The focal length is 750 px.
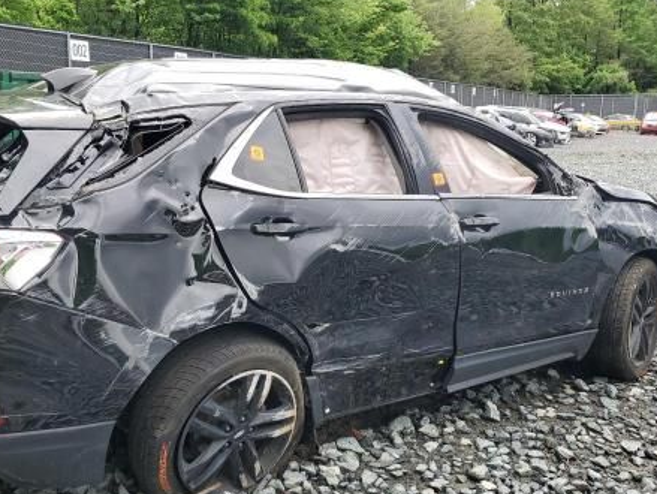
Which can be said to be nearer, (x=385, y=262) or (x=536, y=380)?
(x=385, y=262)

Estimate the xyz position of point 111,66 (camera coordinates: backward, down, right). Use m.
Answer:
(-3.51, -0.85, -1.03)

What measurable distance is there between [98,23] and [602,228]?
74.1ft

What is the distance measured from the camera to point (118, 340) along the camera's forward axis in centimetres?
252

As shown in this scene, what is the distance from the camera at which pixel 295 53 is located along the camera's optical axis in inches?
1115

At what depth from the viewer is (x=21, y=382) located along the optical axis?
93.6 inches

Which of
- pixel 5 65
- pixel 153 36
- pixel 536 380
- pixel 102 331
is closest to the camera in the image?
pixel 102 331

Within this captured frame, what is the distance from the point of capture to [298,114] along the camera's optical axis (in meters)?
3.22

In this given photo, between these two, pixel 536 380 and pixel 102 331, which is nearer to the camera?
pixel 102 331

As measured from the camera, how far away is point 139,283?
256 cm

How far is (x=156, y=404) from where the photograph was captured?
264 centimetres

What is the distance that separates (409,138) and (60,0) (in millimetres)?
22443

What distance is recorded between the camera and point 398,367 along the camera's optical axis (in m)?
3.38

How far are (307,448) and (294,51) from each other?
26180 mm

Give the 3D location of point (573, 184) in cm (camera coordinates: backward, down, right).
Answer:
(-427, -34, 135)

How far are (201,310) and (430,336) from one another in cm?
122

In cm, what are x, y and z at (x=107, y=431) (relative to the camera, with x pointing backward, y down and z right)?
(-257, 65, -78)

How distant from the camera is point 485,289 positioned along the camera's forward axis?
3.66 meters

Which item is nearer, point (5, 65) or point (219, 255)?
point (219, 255)

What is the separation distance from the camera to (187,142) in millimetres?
2781

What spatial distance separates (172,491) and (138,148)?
130 cm

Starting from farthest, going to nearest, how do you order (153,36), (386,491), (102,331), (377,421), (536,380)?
(153,36)
(536,380)
(377,421)
(386,491)
(102,331)

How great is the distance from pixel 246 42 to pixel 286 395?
23.9 meters
